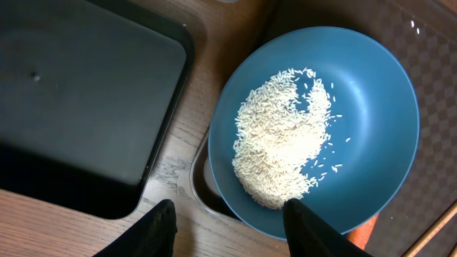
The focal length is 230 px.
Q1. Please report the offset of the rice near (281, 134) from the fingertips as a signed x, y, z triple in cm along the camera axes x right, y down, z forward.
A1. (5.6, -2.8, 15.1)

